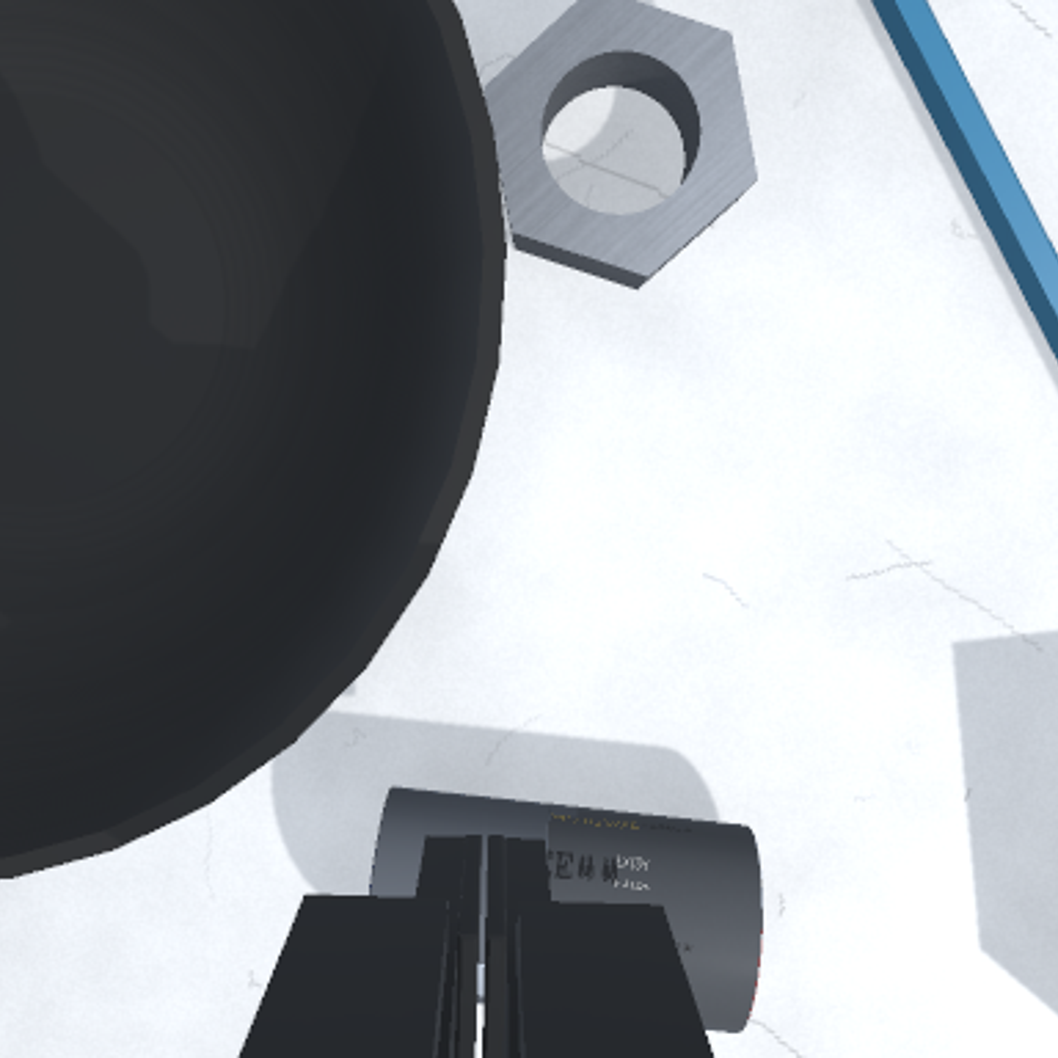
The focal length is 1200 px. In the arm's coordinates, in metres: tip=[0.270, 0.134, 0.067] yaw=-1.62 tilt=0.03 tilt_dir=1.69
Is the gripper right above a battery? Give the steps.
Battery: pixel (610, 869)
Where the gripper would land: (490, 829)
Error right in the picture ≈ 0.018 m
Error up in the picture ≈ -0.004 m
Picture right, in the arm's axes = (cos(yaw), sin(yaw)) = (cos(-1.62), sin(-1.62)) = (-0.049, -0.999)
Picture up, in the arm's axes = (-sin(yaw), cos(yaw)) = (0.999, -0.049)
Move = error right × picture right + error up × picture up = 0.018 × (-0.049, -0.999) + (-0.004) × (0.999, -0.049) = (-0.005, -0.018) m
Goal = tip + move = (0.270, 0.134) + (-0.005, -0.018) = (0.265, 0.116) m
Distance to move = √((-0.005)² + (-0.018)²) = 0.019 m
Lined up (within 0.02 m)? 0.019 < 0.02, so yes
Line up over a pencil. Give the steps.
Pencil: pixel (1031, 260)
Where the gripper would land: (490, 829)
Error right in the picture ≈ 0.085 m
Error up in the picture ≈ 0.093 m
Picture right, in the arm's axes = (cos(yaw), sin(yaw)) = (cos(-1.62), sin(-1.62)) = (-0.049, -0.999)
Picture up, in the arm's axes = (-sin(yaw), cos(yaw)) = (0.999, -0.049)
Move = error right × picture right + error up × picture up = 0.085 × (-0.049, -0.999) + 0.093 × (0.999, -0.049) = (0.089, -0.089) m
Goal = tip + move = (0.270, 0.134) + (0.089, -0.089) = (0.359, 0.045) m
Distance to move = √(0.089² + (-0.089)²) = 0.126 m
Already lined up (within 0.02 m)? 0.126 ≥ 0.02, so no
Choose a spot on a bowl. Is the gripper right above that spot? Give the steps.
Bowl: pixel (108, 403)
Where the gripper would land: (490, 829)
Error right in the picture ≈ -0.069 m
Error up in the picture ≈ 0.066 m
Picture right, in the arm's axes = (cos(yaw), sin(yaw)) = (cos(-1.62), sin(-1.62)) = (-0.049, -0.999)
Picture up, in the arm's axes = (-sin(yaw), cos(yaw)) = (0.999, -0.049)
Move = error right × picture right + error up × picture up = -0.069 × (-0.049, -0.999) + 0.066 × (0.999, -0.049) = (0.069, 0.066) m
Goal = tip + move = (0.270, 0.134) + (0.069, 0.066) = (0.339, 0.200) m
Distance to move = √(0.069² + 0.066²) = 0.095 m
Lined up (within 0.02 m)? 0.095 ≥ 0.02, so no
